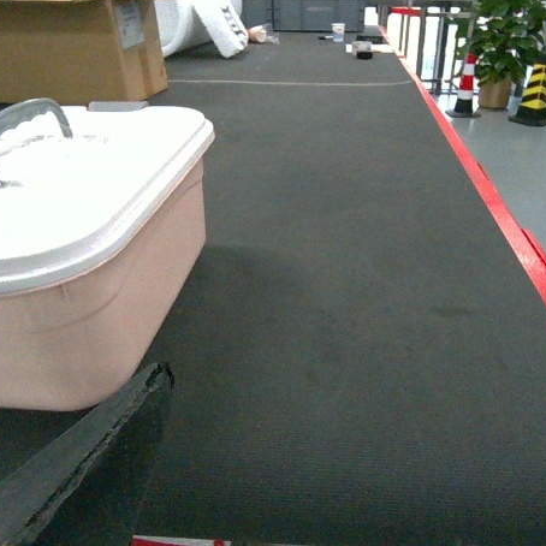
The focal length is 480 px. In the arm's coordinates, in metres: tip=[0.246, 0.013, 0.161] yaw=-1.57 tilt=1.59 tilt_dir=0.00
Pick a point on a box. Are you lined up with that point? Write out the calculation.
Box: pixel (59, 271)
Spot straight below the gripper: below the picture
Error right in the picture ≈ -0.155 m
Error up in the picture ≈ 0.152 m
Picture right, in the arm's axes = (cos(yaw), sin(yaw)) = (cos(-1.57), sin(-1.57)) = (0.001, -1.000)
Picture up, in the arm's axes = (-sin(yaw), cos(yaw)) = (1.000, 0.001)
Move = error right · picture right + error up · picture up = -0.155 · (0.001, -1.000) + 0.152 · (1.000, 0.001) = (0.152, 0.155) m
Target = tip + move = (0.246, 0.013) + (0.152, 0.155) = (0.398, 0.168) m
Distance to move = √(0.152² + 0.155²) = 0.217 m
Lined up (within 0.02 m)? 0.217 ≥ 0.02, so no
